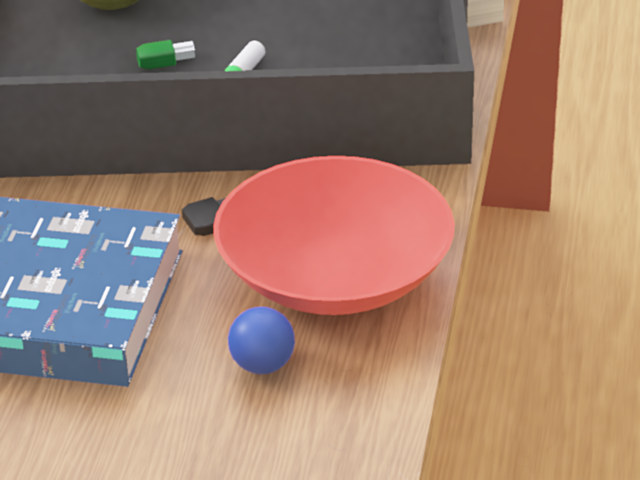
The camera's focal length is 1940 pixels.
The z-distance from the camera to the point at (374, 296) is 1.15 meters.
The ball at (261, 340) lies at roughly 1.13 meters from the camera.
Looking through the camera, the bowl at (334, 233) is about 1.26 meters away.
Seen from the camera, of the point at (39, 23) and the point at (400, 225) the further one is the point at (39, 23).
